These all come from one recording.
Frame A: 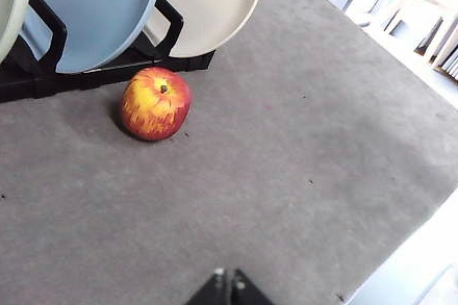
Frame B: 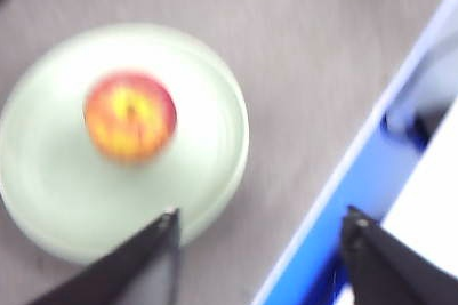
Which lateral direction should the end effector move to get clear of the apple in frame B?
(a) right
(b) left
(a) right
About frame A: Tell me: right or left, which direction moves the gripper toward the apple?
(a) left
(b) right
(a) left
